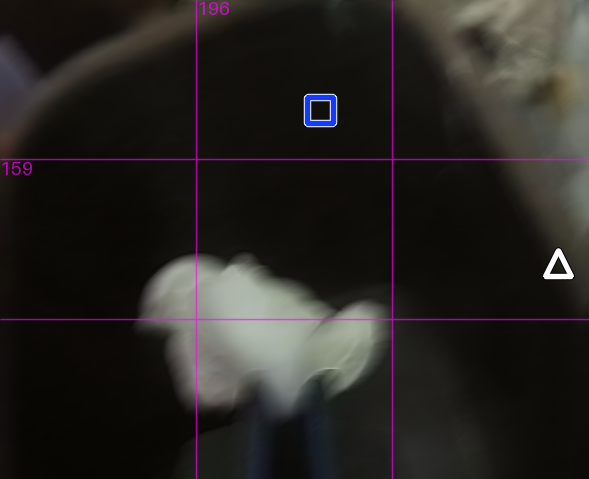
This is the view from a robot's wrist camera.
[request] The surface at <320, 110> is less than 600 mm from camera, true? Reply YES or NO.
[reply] YES
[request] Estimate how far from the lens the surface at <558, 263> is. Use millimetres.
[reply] 142 mm
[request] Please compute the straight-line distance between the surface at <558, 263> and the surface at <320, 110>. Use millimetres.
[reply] 171 mm
